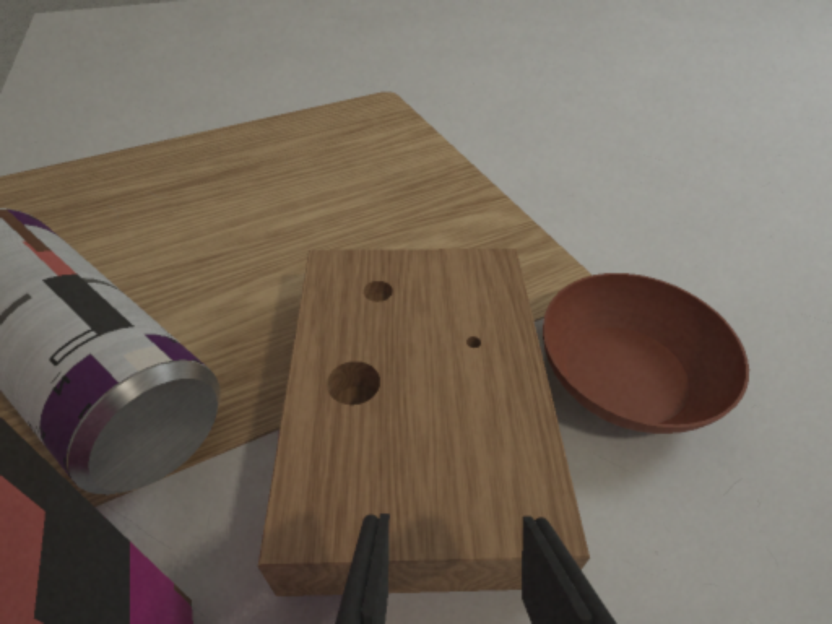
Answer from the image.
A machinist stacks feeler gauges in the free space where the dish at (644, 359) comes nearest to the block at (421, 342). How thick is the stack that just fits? 0.5 cm
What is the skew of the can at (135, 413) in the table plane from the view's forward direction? 51°
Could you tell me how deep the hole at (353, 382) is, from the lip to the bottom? 1.6 cm
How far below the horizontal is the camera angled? 47°
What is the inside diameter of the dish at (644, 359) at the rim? 7.8 cm
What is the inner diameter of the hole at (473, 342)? 0.6 cm
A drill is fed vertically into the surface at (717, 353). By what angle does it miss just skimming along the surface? 30°
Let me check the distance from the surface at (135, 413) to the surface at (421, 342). 10.0 cm
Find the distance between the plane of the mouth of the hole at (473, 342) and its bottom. 0.6 cm
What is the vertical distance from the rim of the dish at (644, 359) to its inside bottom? 2.2 cm
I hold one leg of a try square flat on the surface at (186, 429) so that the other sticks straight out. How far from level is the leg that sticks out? 0°
